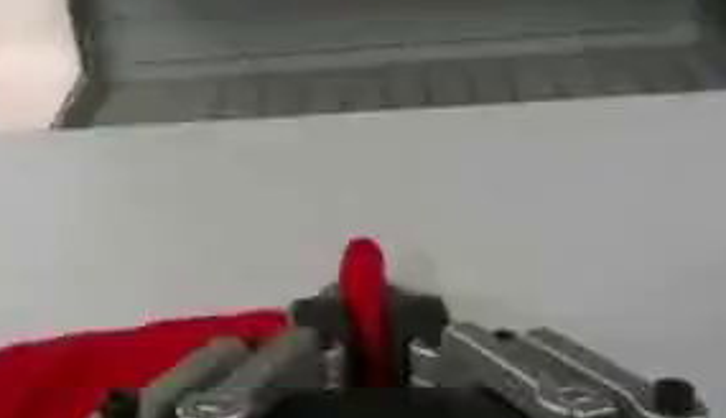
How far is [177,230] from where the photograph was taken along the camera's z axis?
0.874 feet

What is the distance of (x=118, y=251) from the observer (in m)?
0.260

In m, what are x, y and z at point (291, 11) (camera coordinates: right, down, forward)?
(-0.105, -0.289, 1.217)

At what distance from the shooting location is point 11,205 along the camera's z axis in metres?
0.284

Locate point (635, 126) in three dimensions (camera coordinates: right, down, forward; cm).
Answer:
(9.6, -2.9, 29.7)

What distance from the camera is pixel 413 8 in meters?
1.210

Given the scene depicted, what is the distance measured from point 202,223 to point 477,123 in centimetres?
10.6

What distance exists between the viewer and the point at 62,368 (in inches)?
8.37

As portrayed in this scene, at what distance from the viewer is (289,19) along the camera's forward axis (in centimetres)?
122.2

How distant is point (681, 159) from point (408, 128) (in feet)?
0.306

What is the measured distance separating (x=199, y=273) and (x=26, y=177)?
9.3 centimetres

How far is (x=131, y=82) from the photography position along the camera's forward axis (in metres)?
1.275

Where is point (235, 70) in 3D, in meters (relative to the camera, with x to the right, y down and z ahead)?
(-0.194, -0.212, 1.269)

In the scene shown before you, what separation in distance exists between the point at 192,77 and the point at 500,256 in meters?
1.094

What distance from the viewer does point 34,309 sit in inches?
9.48

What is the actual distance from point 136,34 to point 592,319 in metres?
1.128

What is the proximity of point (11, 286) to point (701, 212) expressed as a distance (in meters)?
0.207

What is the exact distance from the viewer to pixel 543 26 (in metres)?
1.220
